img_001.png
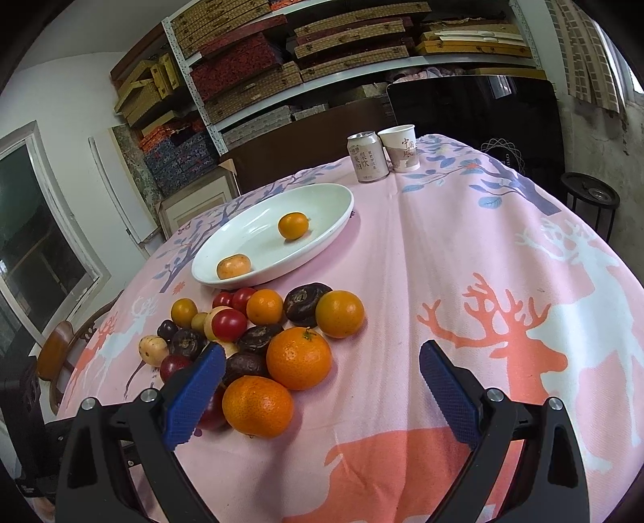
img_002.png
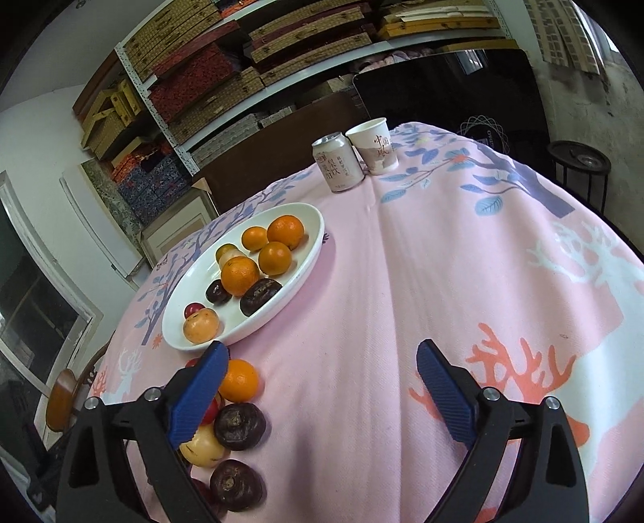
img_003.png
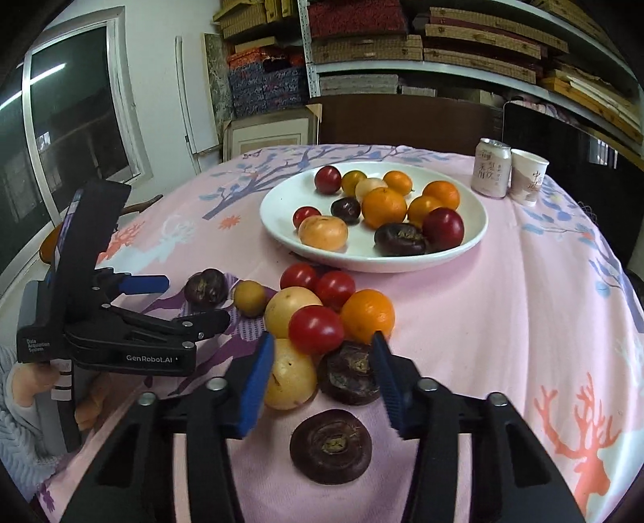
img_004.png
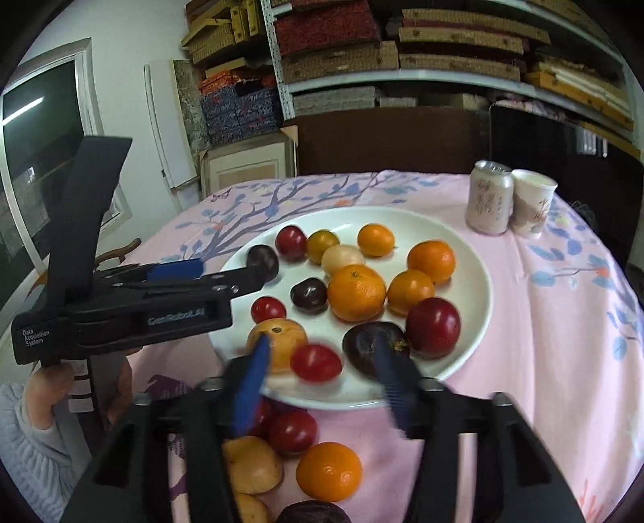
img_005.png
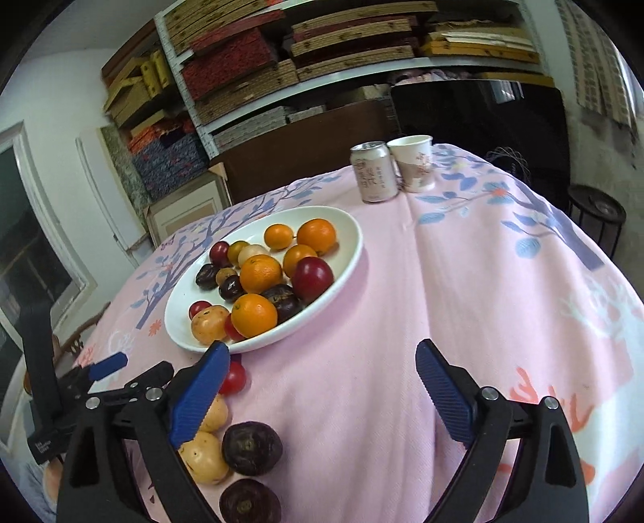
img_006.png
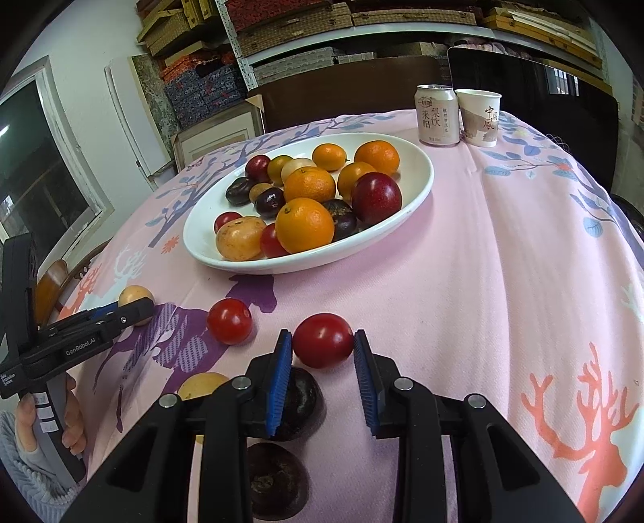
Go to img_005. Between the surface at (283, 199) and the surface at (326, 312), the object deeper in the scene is the surface at (283, 199).
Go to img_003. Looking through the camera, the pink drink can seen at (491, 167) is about 292 millimeters away.
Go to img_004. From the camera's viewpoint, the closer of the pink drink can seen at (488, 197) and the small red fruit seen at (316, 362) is the small red fruit.
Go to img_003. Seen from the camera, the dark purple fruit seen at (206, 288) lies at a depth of 195 millimeters.
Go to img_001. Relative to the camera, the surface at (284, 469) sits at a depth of 119 millimeters.
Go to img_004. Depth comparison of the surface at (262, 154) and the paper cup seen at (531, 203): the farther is the surface at (262, 154).
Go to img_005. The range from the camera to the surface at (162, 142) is 1121 millimeters.
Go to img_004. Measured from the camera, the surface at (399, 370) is 87 millimeters away.
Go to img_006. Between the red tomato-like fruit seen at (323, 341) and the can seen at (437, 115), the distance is 328 millimeters.
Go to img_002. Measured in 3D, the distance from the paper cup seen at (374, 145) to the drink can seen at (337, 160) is 63 millimeters.
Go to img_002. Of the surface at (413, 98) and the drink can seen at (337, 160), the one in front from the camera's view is the drink can seen at (337, 160).
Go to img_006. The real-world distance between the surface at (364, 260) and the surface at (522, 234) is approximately 135 millimeters.
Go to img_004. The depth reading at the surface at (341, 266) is 219 millimeters.
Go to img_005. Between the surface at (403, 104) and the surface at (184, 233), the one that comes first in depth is the surface at (184, 233).
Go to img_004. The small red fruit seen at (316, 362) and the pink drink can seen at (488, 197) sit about 284 millimeters from each other.
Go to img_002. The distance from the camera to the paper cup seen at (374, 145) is 343 millimeters.
